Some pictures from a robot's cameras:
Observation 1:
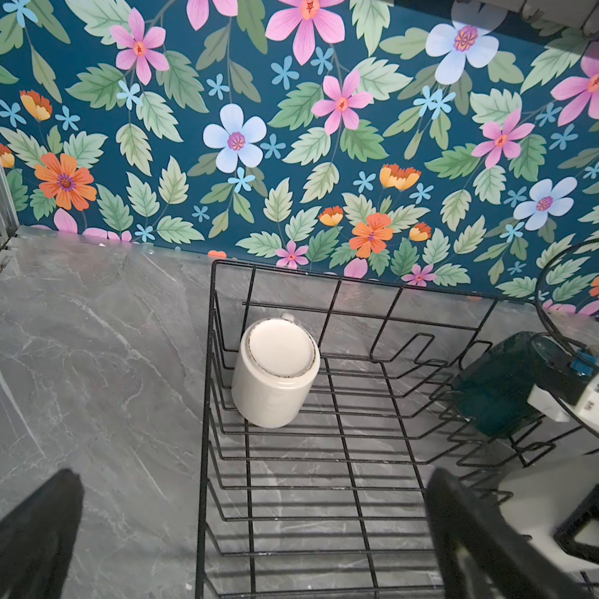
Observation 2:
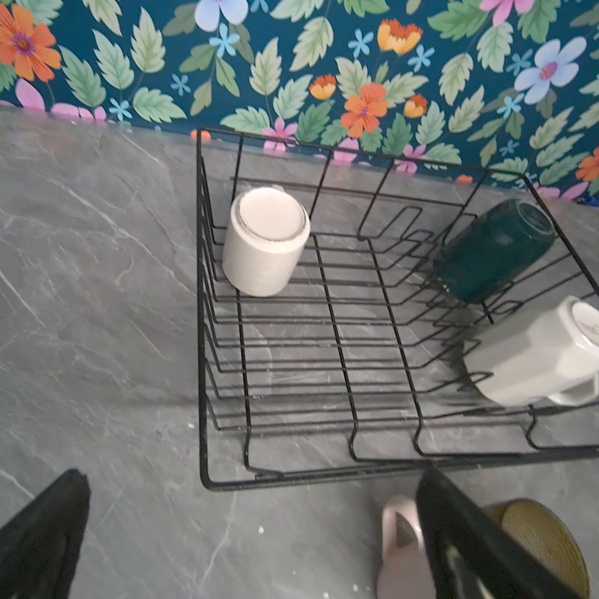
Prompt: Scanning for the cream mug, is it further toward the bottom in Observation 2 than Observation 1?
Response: No.

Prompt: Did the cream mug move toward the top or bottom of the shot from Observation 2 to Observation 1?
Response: Bottom.

